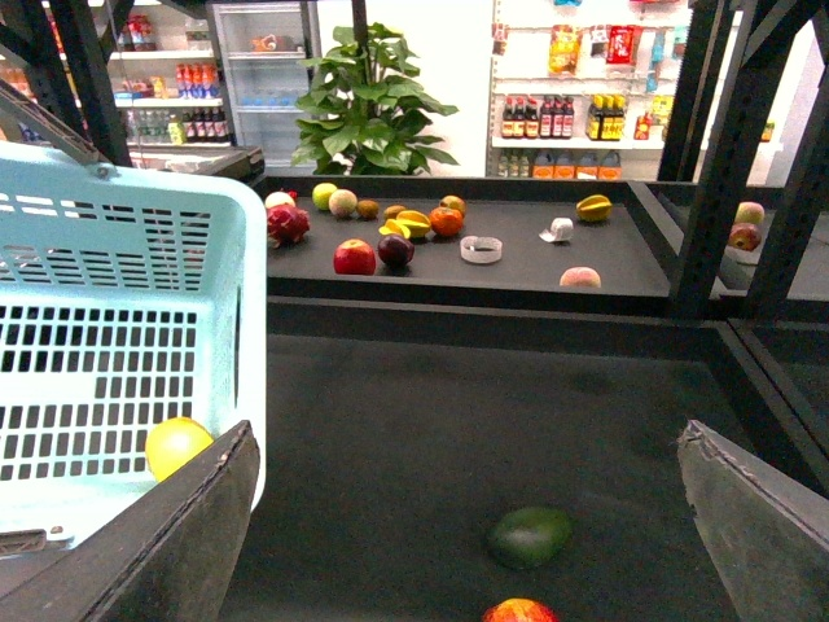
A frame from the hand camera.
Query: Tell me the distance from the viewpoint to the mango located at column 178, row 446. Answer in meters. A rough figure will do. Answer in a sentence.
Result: The estimated depth of the mango located at column 178, row 446 from the camera is 0.44 metres.
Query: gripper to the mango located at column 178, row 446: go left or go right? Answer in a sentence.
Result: The side of the gripper that the mango located at column 178, row 446 is on is the left.
